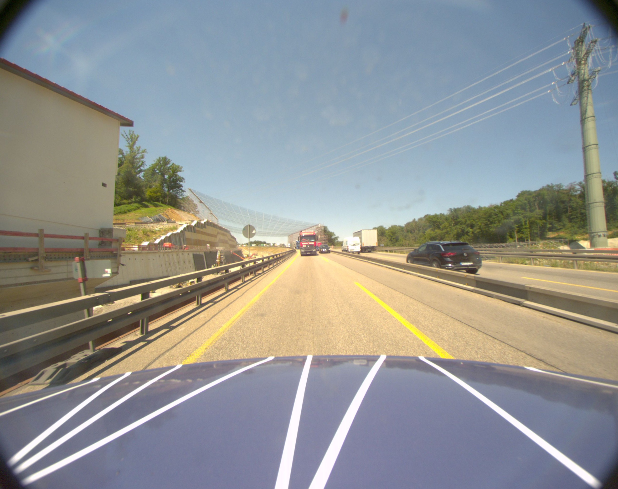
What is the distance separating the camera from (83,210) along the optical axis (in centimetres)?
984

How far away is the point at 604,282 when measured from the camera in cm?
753

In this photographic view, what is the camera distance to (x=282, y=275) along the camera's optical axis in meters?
12.7

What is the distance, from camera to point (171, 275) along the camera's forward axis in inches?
2162

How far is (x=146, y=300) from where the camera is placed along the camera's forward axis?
405 centimetres

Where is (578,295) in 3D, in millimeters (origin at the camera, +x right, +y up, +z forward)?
(7497, -1353, 6074)

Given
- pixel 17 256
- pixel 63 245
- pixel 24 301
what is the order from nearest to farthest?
pixel 17 256 → pixel 24 301 → pixel 63 245

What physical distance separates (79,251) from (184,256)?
196ft

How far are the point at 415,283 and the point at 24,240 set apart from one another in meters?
14.1

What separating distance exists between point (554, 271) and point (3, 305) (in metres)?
22.5

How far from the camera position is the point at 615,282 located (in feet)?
24.4

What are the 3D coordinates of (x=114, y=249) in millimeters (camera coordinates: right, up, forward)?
(-9681, -130, 10732)

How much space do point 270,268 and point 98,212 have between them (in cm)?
991

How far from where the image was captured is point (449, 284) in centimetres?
752

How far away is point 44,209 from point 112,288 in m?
36.3

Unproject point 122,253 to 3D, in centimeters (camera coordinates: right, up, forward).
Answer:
(-957, -36, 1104)

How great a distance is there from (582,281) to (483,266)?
3.49 meters

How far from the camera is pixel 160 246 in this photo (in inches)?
1985

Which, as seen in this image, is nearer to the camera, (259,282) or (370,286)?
(370,286)

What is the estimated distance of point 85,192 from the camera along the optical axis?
9.94m

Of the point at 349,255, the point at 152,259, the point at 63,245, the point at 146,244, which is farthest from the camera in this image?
the point at 146,244

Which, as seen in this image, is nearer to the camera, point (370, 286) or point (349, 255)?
point (370, 286)
